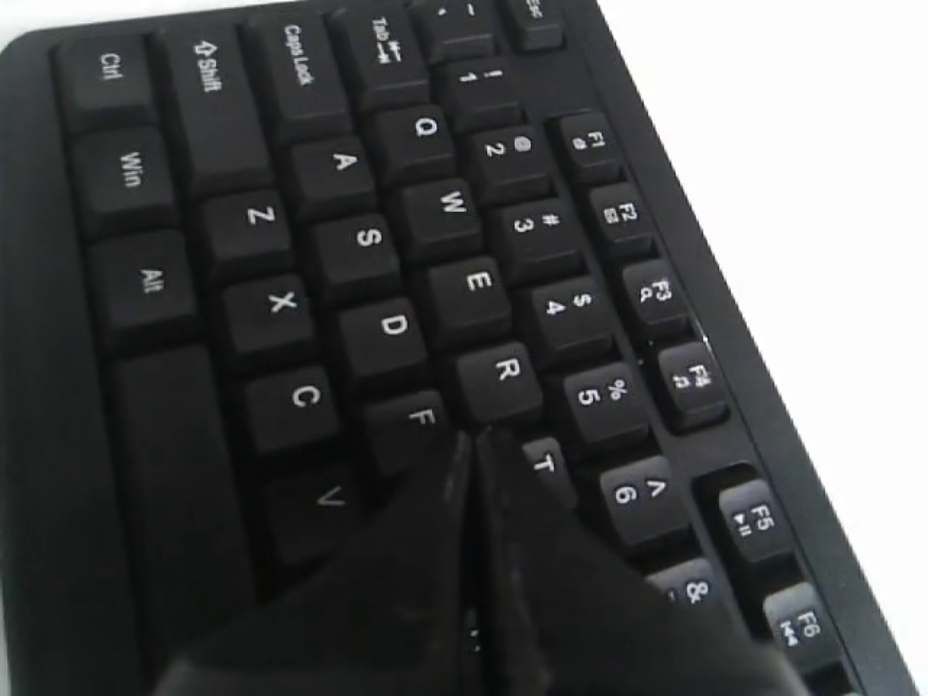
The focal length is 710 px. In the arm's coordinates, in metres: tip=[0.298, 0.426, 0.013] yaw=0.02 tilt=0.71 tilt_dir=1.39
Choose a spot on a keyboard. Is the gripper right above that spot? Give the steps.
Keyboard: at (292, 218)
Where the gripper would land: (465, 521)
Offset right in the picture ≈ -0.035 m
Offset up in the picture ≈ 0.058 m
Picture right, in the arm's axes = (cos(yaw), sin(yaw)) = (cos(0.02), sin(0.02)) = (1.000, 0.020)
Picture up, in the arm's axes = (-sin(yaw), cos(yaw)) = (-0.020, 1.000)
Move = offset right * picture right + offset up * picture up = -0.035 * (1.000, 0.020) + 0.058 * (-0.020, 1.000) = (-0.036, 0.057) m
Goal = tip + move = (0.298, 0.426) + (-0.036, 0.057) = (0.262, 0.483) m
Distance to move = sqrt((-0.036)^2 + 0.057^2) = 0.067 m
Lined up (within 0.02 m)? 0.067 >= 0.02, so no
